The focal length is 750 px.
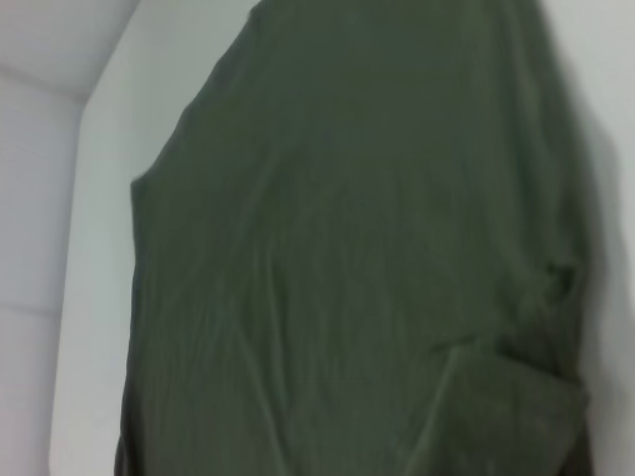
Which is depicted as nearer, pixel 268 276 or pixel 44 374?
pixel 268 276

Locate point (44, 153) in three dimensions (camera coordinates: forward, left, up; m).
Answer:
(1.172, 0.425, 0.132)

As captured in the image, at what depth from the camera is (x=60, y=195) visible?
1.154 metres

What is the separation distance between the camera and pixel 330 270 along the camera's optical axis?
0.457 metres

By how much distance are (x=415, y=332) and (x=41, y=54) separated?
980mm

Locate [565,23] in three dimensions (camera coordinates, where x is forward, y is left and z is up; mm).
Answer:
(339, -109, 95)

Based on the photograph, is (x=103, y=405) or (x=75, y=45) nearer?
(x=103, y=405)

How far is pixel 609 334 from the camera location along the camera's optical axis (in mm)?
280

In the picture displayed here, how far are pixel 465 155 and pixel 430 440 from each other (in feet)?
0.457

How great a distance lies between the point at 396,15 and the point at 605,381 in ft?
0.890

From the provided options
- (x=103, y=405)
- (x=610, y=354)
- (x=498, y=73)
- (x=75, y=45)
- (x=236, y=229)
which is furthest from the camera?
(x=75, y=45)

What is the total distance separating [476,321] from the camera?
1.102ft

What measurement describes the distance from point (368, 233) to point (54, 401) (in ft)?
2.253

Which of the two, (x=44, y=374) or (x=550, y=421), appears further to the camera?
(x=44, y=374)

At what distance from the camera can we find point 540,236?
0.313 metres

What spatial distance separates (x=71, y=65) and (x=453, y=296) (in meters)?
0.996

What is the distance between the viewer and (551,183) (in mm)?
315

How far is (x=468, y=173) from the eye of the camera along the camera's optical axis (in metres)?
0.368

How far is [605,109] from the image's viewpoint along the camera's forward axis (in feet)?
1.007

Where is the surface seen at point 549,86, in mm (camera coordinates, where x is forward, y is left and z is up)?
(337, -102, 66)

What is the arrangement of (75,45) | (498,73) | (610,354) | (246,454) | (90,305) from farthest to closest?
1. (75,45)
2. (90,305)
3. (246,454)
4. (498,73)
5. (610,354)

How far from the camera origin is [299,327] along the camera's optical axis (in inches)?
18.63
